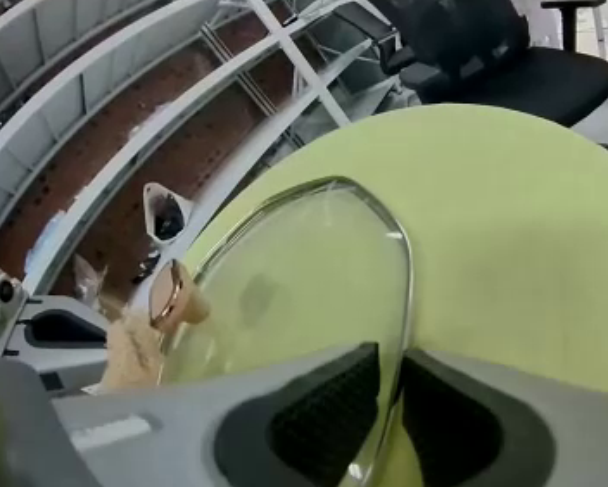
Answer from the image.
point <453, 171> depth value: 0.151 m
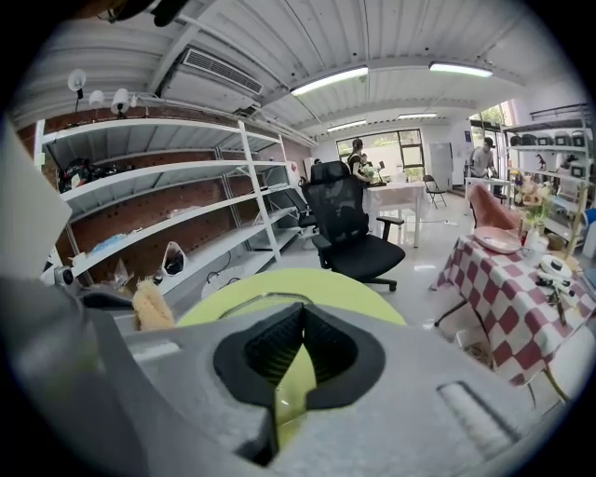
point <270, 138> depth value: 2.071 m
